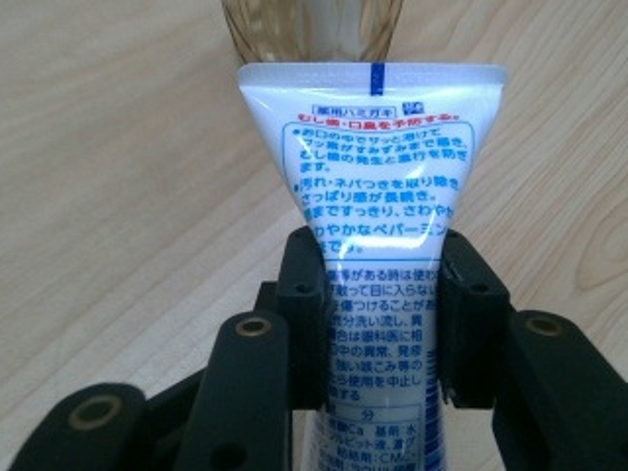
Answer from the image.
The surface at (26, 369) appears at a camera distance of 16.0 cm.
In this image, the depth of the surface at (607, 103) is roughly 19.8 cm.
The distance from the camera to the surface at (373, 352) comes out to 8.4 cm.
